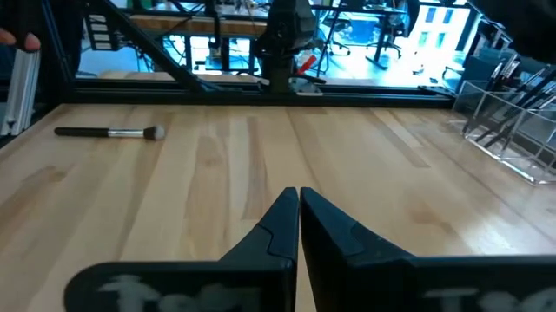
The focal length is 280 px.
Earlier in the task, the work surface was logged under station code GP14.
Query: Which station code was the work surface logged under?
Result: The work surface was logged under station code GP14.
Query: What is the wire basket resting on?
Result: The wooden tabletop.
Query: Between pixel [41, 290] and pixel [355, 71], how much farther out is the latter? Use mm.
Result: The distance from the camera to pixel [355, 71] exceeds that to pixel [41, 290] by 3368 millimeters.
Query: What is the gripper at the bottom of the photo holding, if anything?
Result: Nothing.
Query: Give the depth of pixel [514, 108] relative to the camera. Use mm.
Result: Pixel [514, 108] is at a depth of 390 millimeters.
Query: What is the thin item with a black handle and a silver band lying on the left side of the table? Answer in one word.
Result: Brush
Query: Which sits in front relative to the camera, pixel [106, 34] or the brush at [109, 133]?
Result: In this photo, of pixel [106, 34] and the brush at [109, 133], the one closer to the camera is the brush at [109, 133].
